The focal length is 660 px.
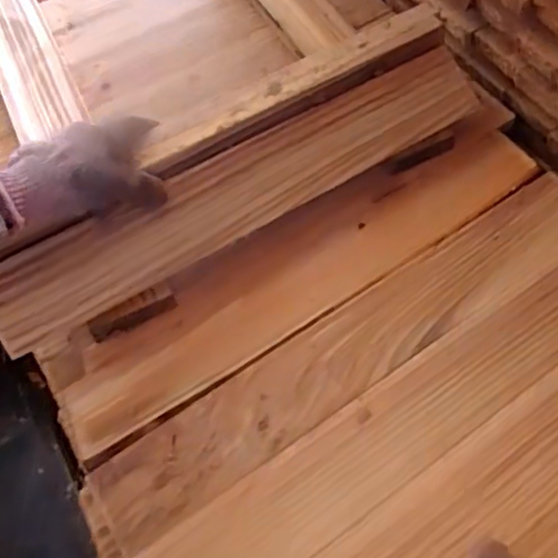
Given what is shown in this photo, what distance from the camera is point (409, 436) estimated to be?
51.3 cm

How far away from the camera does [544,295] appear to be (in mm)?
550

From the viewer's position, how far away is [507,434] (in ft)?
1.644

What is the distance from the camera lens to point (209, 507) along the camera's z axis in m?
0.515

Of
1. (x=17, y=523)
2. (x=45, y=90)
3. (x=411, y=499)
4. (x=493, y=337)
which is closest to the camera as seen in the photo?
(x=411, y=499)

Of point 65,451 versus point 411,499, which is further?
point 65,451

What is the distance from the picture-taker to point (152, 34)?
78.8 centimetres

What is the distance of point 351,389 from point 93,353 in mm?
223

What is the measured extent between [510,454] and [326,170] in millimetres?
283

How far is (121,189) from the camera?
540 mm

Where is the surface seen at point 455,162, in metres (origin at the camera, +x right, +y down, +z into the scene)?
(0.175, -0.115, 0.632)

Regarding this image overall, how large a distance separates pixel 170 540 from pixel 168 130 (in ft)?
1.054

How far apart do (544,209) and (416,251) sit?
12.8 centimetres

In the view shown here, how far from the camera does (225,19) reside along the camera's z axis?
0.783 meters

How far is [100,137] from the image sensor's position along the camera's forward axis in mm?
525

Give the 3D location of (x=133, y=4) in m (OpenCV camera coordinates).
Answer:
(-0.179, -0.342, 0.814)

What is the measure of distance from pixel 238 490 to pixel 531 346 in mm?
252

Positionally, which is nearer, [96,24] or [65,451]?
[96,24]

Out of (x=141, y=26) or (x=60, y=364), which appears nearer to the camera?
(x=60, y=364)

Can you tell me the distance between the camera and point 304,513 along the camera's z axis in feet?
1.643

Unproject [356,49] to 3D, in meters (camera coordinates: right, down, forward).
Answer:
(0.074, -0.217, 0.604)

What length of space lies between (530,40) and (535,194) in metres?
0.146

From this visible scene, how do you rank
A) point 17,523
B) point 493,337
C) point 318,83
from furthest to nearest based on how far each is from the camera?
point 17,523
point 318,83
point 493,337
